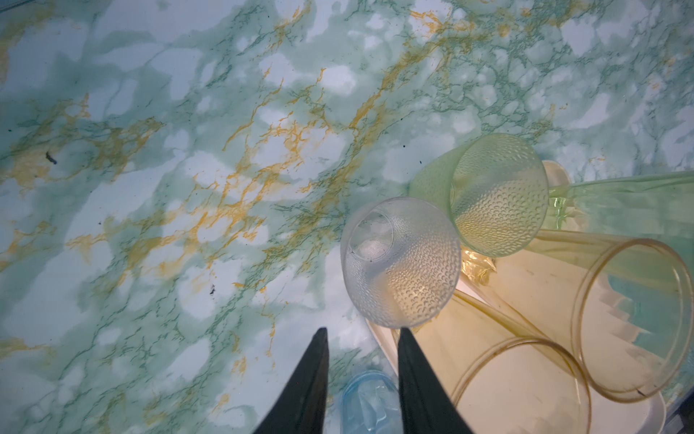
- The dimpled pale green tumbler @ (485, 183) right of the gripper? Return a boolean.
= True
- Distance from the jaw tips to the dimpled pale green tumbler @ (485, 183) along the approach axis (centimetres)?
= 9.1
